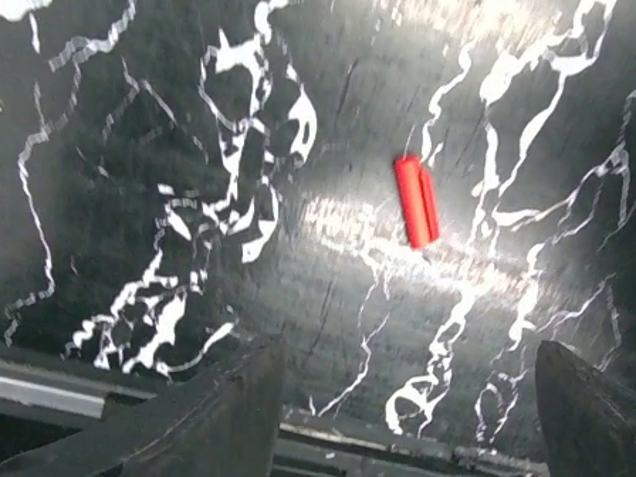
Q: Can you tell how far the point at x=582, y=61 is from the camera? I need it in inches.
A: 10.5 in from the camera.
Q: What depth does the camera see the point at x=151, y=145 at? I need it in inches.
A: Around 10.7 in.
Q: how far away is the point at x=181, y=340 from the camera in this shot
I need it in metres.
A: I'd say 0.299 m.
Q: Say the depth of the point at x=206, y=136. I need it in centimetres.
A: It's roughly 27.2 cm from the lens.
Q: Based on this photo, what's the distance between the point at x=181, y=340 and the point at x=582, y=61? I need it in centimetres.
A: Somewhere around 22.5 cm.
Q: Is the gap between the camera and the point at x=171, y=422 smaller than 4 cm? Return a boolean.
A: false
